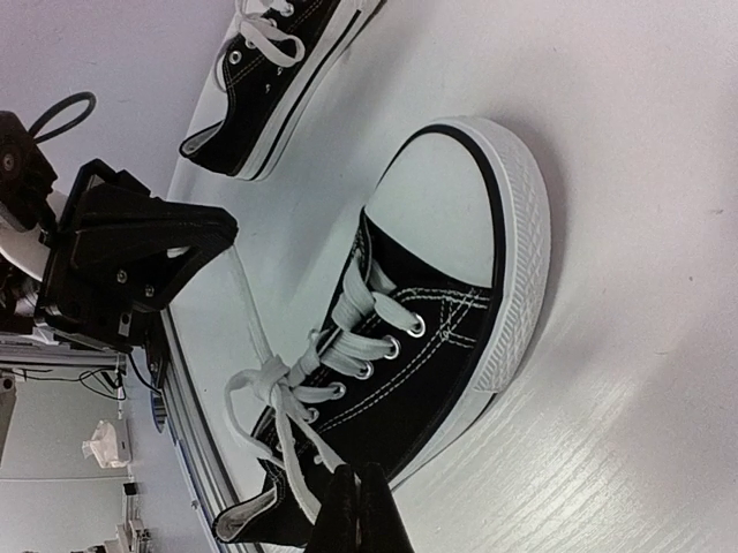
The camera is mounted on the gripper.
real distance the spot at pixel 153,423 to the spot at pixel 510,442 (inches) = 22.7
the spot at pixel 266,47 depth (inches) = 8.6
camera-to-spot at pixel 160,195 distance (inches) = 24.0
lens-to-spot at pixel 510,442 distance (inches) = 5.6
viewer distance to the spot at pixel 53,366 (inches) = 25.6
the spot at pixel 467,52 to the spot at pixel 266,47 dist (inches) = 4.9
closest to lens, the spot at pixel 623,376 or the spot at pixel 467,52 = spot at pixel 623,376
